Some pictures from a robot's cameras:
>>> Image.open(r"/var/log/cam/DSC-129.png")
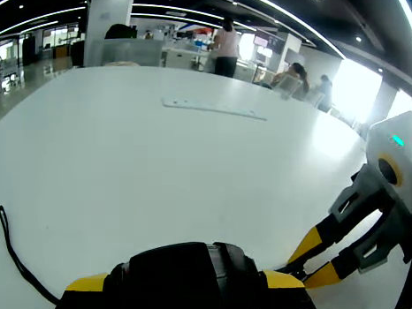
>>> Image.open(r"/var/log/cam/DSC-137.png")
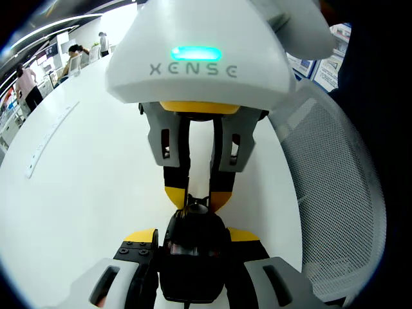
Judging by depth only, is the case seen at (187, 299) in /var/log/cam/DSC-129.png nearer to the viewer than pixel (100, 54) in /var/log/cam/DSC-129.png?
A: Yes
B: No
A

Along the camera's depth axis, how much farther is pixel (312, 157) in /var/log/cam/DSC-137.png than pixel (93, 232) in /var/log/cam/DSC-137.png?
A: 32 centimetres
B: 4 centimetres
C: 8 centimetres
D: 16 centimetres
C

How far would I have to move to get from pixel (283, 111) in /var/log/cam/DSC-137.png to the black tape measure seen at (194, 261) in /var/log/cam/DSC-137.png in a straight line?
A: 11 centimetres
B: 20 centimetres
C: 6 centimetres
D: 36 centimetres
D

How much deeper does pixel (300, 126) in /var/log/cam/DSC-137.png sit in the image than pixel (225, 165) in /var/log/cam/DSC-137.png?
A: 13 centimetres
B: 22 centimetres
A

